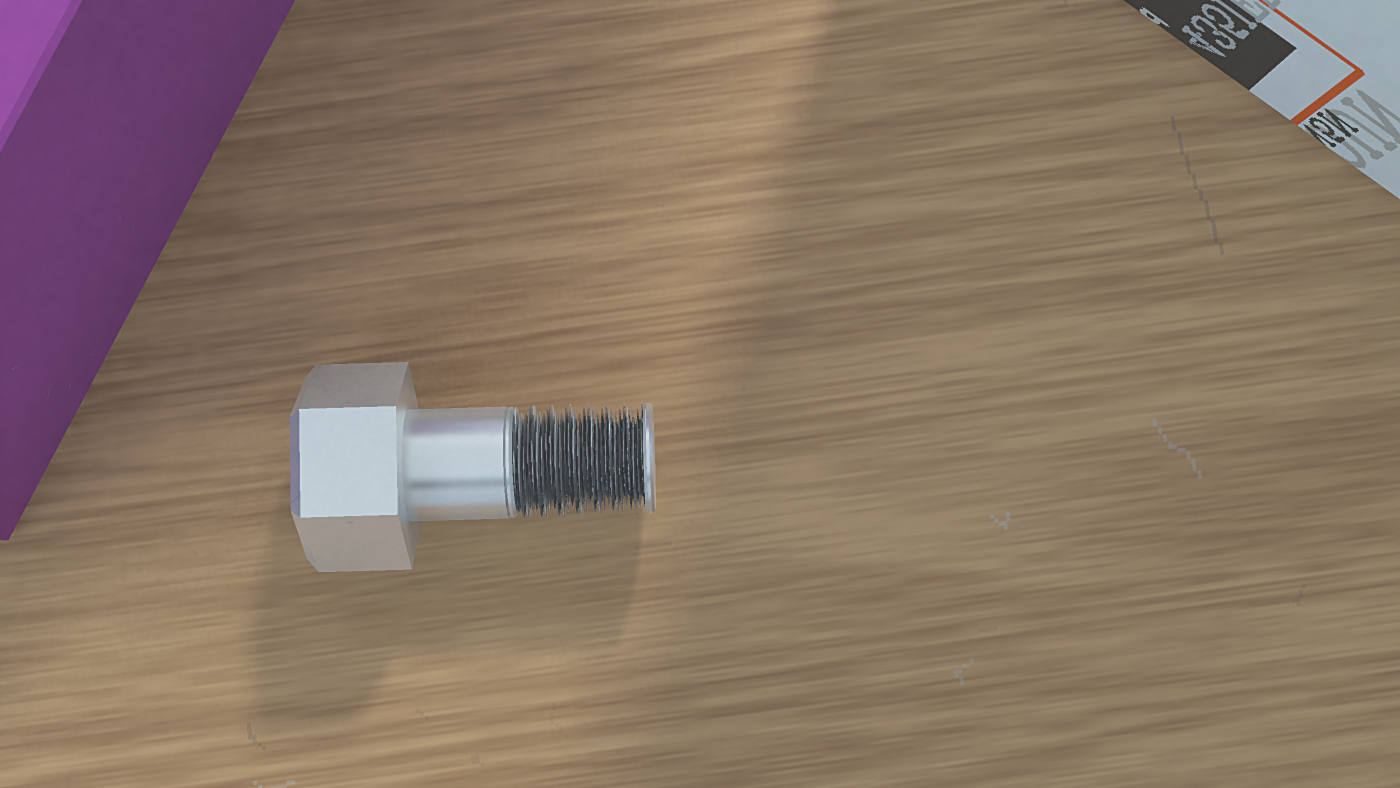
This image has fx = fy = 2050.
| direct distance the spot at pixel (129, 168)–the bolt @ (442, 464) (inches) | 2.2 |
| the bolt @ (442, 464) camera distance (inches) | 10.9 |
| distance from camera to the spot at pixel (393, 121) (inches) | 11.9 |
| the spot at pixel (1363, 489) z distance from camera (inches) | 11.7 |
